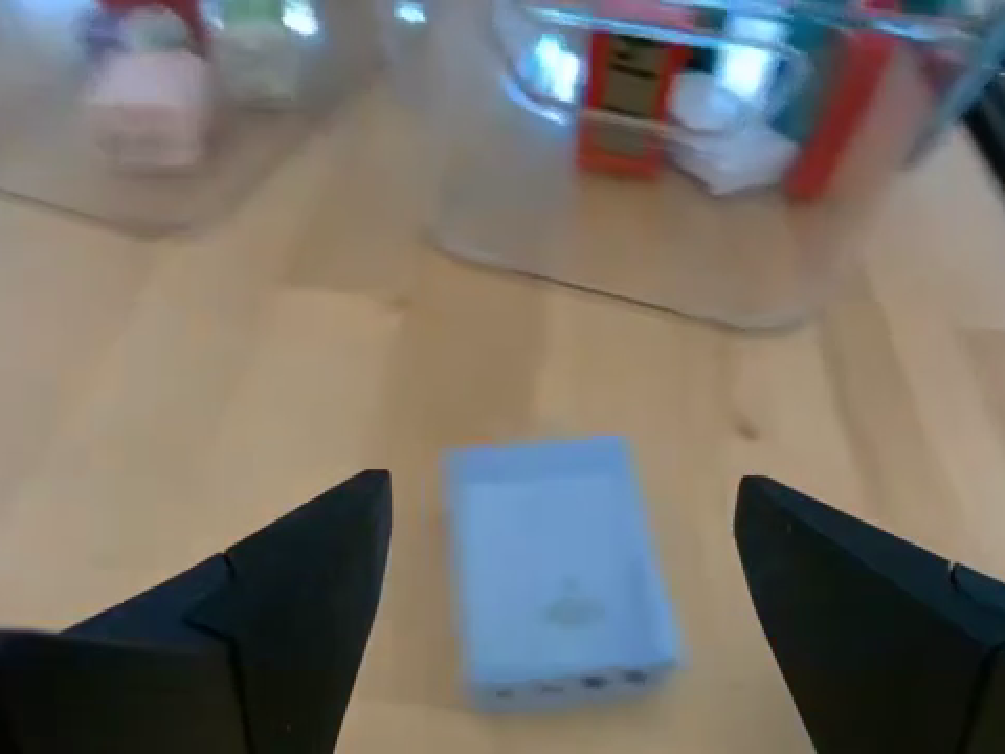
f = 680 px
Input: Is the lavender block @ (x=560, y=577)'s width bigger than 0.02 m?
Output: yes
